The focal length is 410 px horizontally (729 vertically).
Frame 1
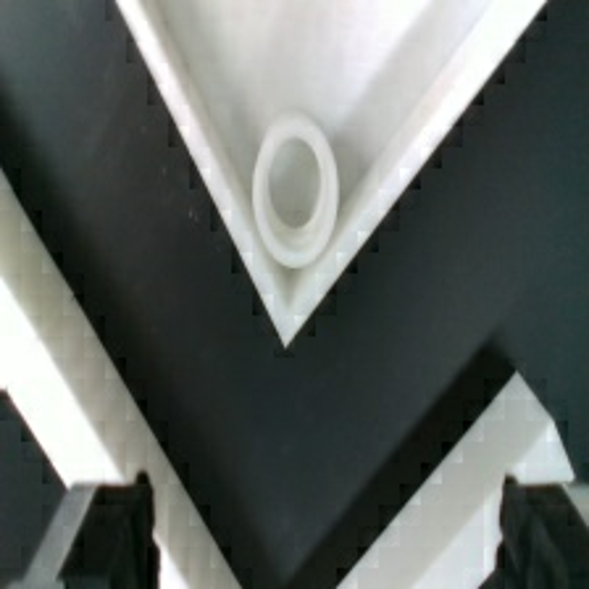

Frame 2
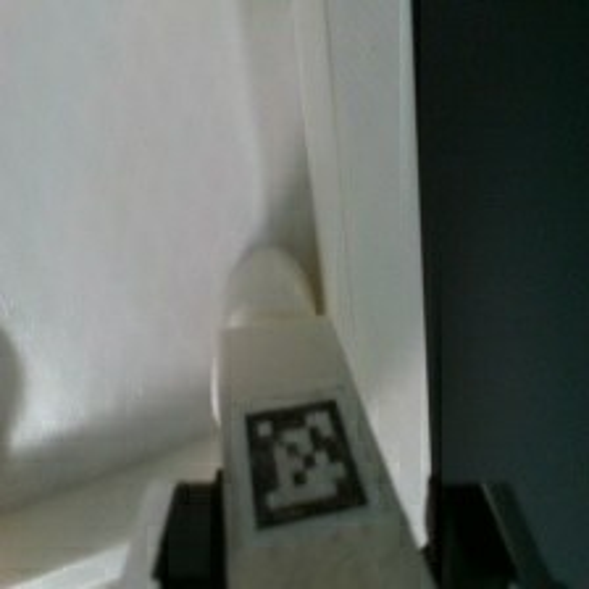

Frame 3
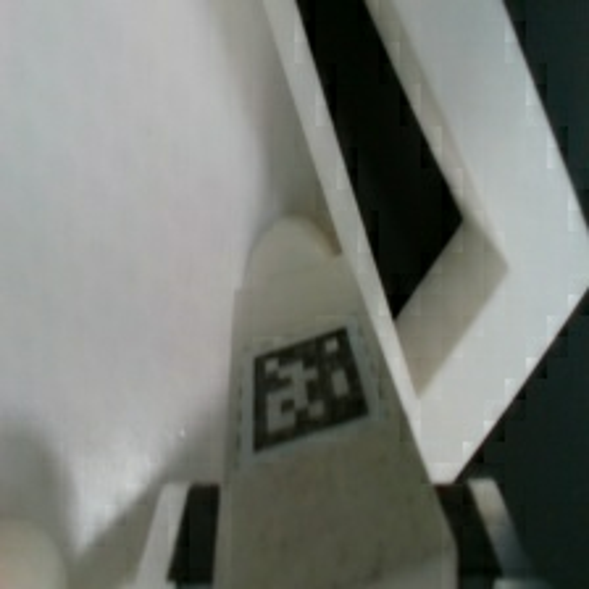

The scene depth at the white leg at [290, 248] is twelve centimetres.
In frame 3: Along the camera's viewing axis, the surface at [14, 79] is twelve centimetres out.
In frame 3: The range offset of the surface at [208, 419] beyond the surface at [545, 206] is three centimetres.
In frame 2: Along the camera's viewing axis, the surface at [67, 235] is thirteen centimetres out.
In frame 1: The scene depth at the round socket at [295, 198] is eighteen centimetres.
